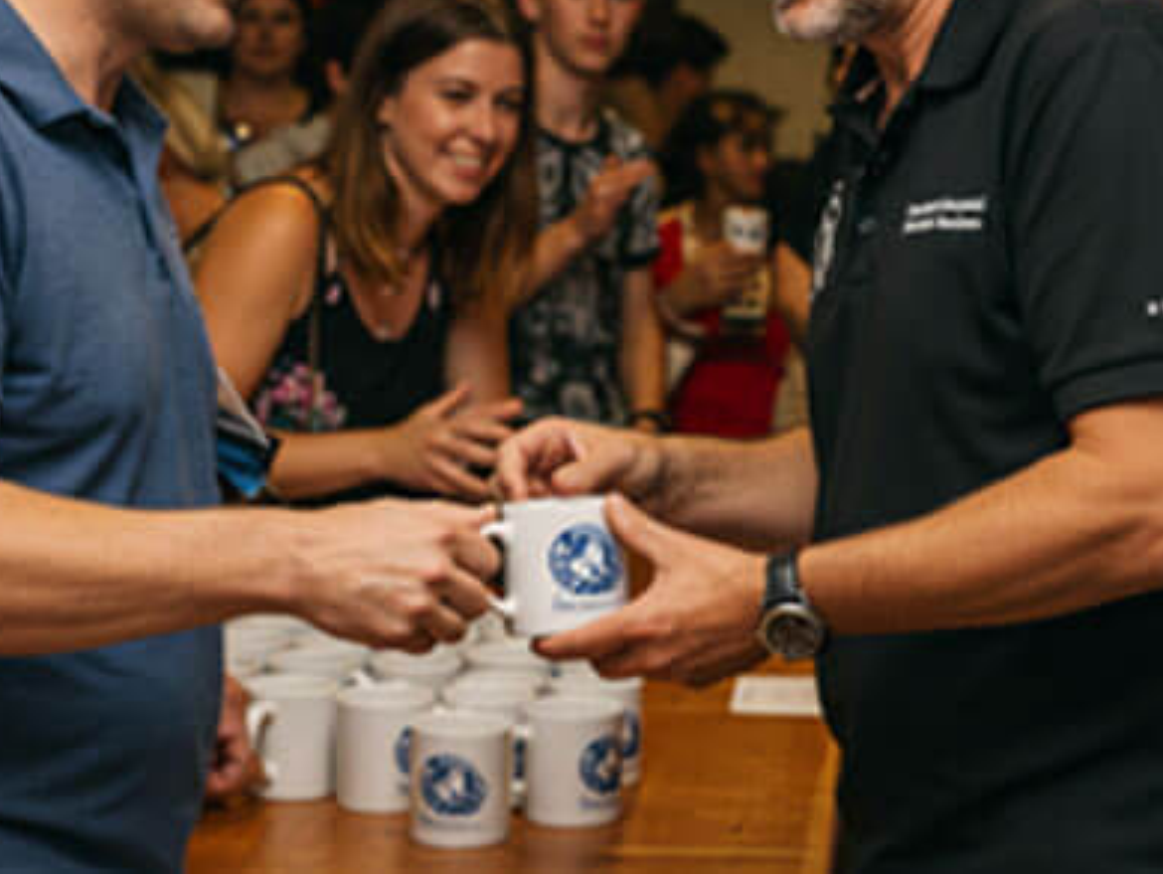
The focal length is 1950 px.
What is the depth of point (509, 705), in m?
2.19
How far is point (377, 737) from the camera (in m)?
2.08
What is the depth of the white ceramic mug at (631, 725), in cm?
222.7
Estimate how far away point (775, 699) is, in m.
2.61
